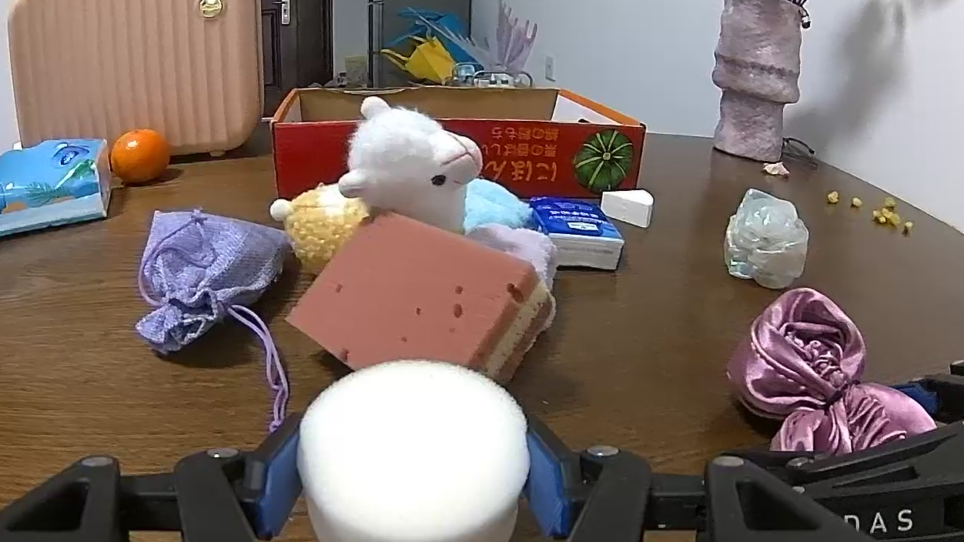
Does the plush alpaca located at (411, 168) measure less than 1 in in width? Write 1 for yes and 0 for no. 0
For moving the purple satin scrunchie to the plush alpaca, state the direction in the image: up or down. up
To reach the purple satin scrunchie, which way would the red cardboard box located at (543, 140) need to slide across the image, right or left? right
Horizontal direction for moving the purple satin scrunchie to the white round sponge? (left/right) left
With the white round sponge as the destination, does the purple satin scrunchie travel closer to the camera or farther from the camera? closer
